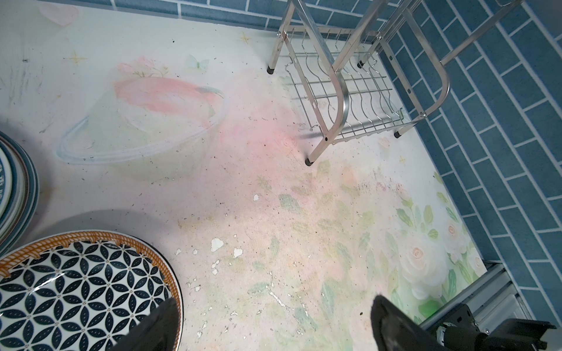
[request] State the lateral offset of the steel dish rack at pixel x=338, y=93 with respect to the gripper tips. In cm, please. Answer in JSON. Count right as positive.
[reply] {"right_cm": 9.4}
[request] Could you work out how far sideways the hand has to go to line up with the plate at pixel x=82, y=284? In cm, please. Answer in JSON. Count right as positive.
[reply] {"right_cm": -22.6}
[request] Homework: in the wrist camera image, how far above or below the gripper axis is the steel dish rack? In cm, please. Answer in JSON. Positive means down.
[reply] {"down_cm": -7.4}
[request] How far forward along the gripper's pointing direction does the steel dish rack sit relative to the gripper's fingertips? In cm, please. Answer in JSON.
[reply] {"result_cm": 25.6}
